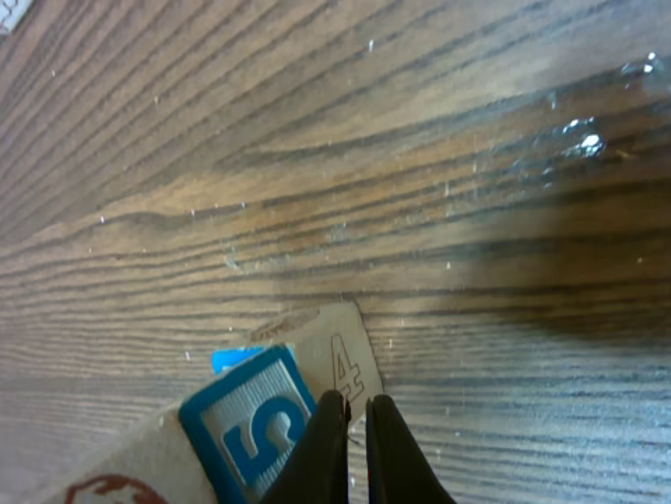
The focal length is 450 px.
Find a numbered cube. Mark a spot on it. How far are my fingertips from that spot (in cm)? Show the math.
Where the fingertips would meet: at (368, 416), depth ≈ 9.5 cm
Numbered cube: at (243, 417), depth ≈ 9.2 cm
Ahead = object depth - fingertip depth = 9.2 - 9.5 = -0.3 cm
Right of the fingertips ≈ -2.5 cm
Down from the fingertips ≈ -0.1 cm
Total distance = √(ahead² + right² + down²) = √((-0.3)² + (-2.5)² + (-0.1)²) = 2.5 cm
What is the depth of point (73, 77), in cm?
16.9
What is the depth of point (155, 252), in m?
0.17
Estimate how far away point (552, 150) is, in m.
0.09
